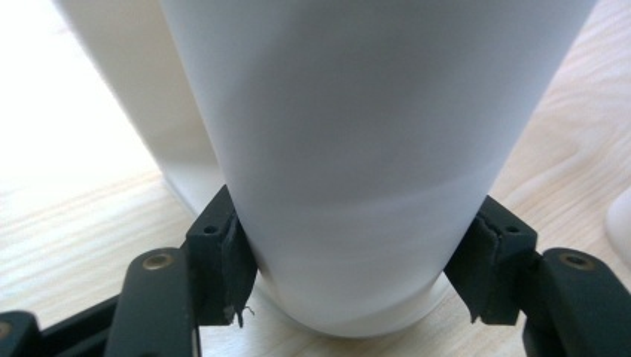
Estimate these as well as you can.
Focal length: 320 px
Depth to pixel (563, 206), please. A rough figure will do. 0.15 m
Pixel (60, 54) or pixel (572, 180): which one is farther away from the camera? pixel (60, 54)
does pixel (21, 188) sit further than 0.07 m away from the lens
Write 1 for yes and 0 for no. 1
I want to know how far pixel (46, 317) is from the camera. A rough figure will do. 0.12 m
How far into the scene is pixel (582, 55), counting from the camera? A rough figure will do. 0.22 m
